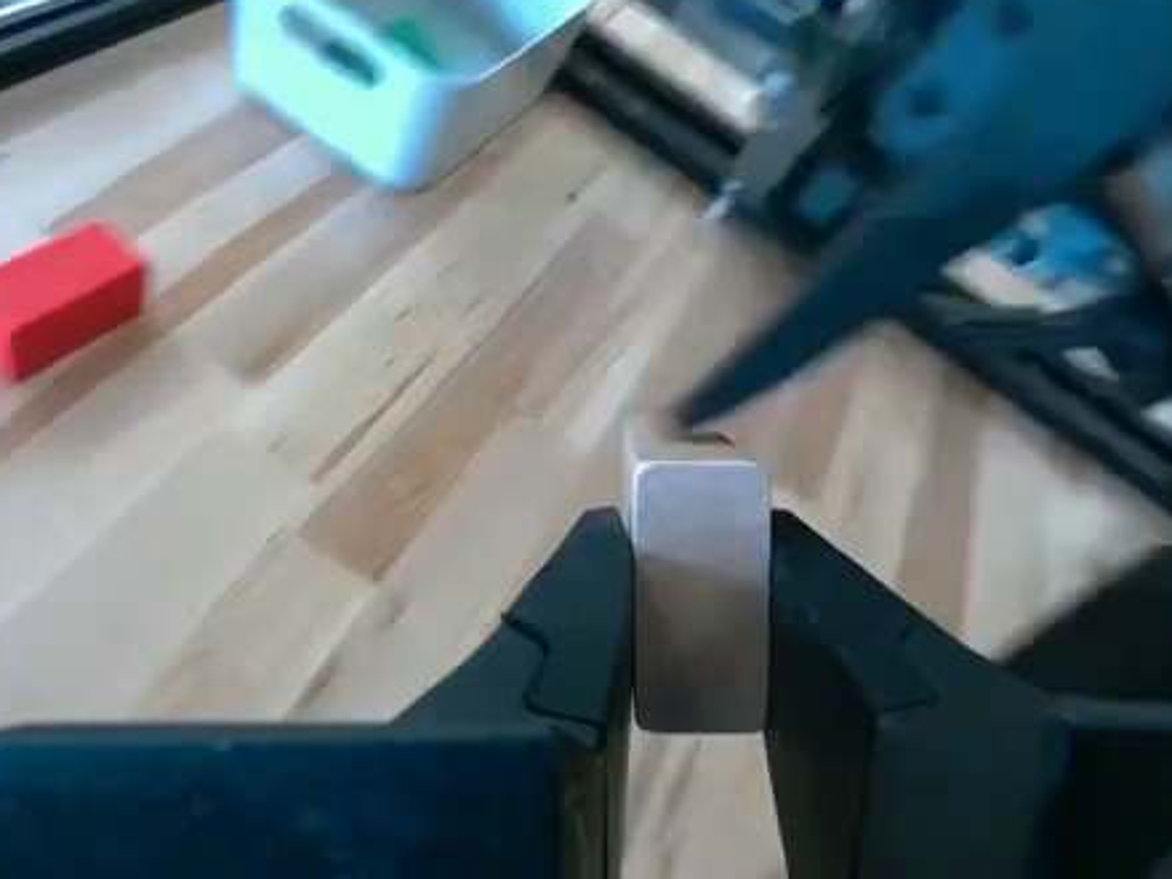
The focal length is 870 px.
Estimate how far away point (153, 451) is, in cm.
32.9
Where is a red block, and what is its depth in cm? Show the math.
Location: (54, 296)
Edges: (27, 250), (74, 349)
Size in pixels = √((74 − 27)² + (349 − 250)²) = 110 px
Physical size ≈ 4.0 cm
Depth = focal length × physical size / size in pixels = 870 × 4.0 / 110 = 31.6 cm
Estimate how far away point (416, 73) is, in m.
0.408
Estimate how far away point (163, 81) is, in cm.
44.3
